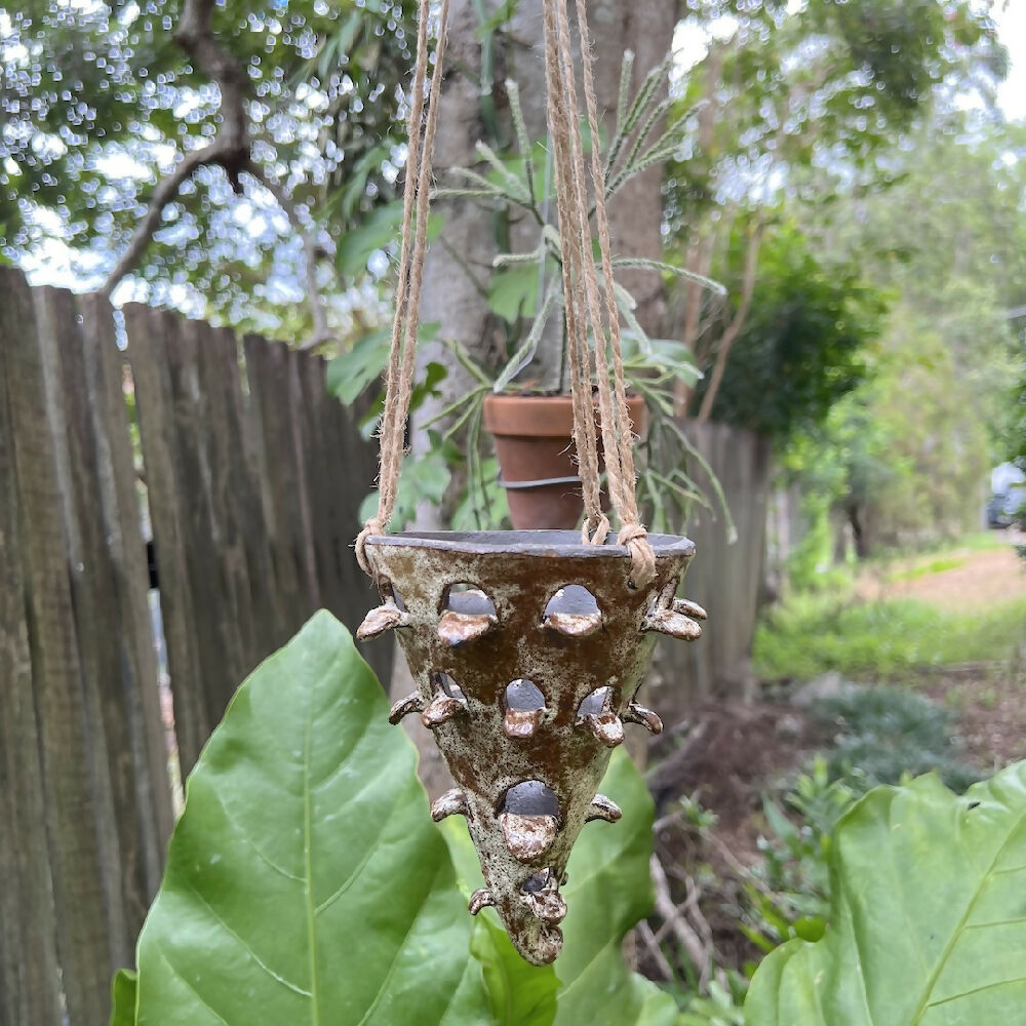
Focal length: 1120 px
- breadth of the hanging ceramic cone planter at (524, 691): 15 centimetres
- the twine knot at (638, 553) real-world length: 3 centimetres
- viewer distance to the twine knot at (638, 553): 52 centimetres
